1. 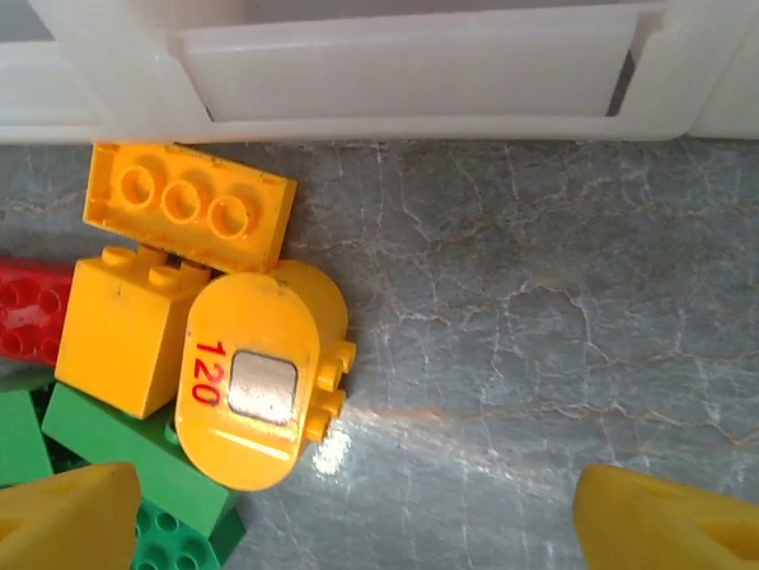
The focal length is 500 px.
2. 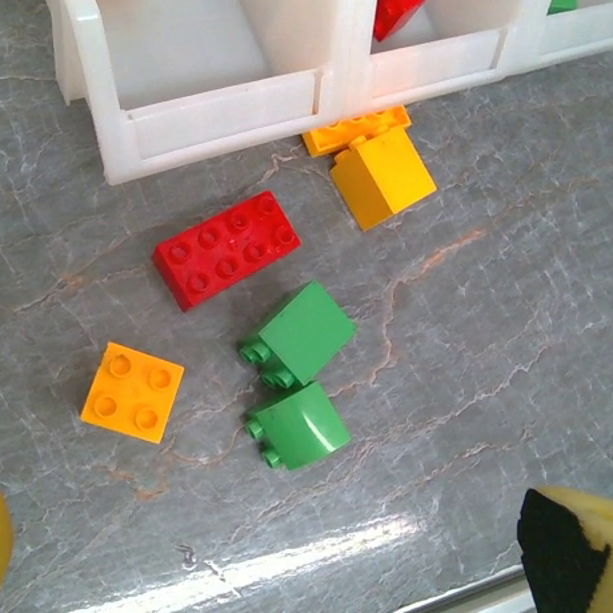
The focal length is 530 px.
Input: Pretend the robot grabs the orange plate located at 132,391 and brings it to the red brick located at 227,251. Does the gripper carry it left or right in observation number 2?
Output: right
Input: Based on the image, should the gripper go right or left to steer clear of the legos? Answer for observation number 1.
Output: right
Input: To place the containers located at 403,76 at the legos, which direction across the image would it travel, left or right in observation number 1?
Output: left
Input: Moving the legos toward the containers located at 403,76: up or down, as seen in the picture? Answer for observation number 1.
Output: up
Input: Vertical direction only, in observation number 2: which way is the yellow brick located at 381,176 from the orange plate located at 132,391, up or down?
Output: up
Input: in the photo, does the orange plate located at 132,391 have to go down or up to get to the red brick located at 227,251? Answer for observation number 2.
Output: up
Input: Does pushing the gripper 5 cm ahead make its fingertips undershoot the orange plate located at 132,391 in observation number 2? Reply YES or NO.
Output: YES
